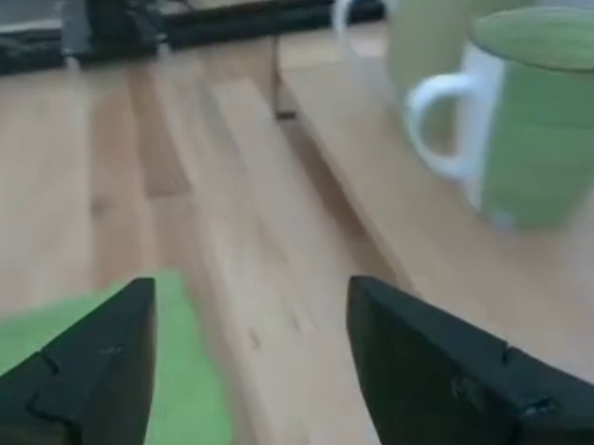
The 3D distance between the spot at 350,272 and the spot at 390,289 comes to 29.2 centimetres.
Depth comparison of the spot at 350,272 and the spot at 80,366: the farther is the spot at 350,272.
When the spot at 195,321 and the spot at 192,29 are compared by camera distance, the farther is the spot at 192,29.
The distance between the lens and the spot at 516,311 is 30.9 centimetres.
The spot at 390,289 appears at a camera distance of 10.2 centimetres.
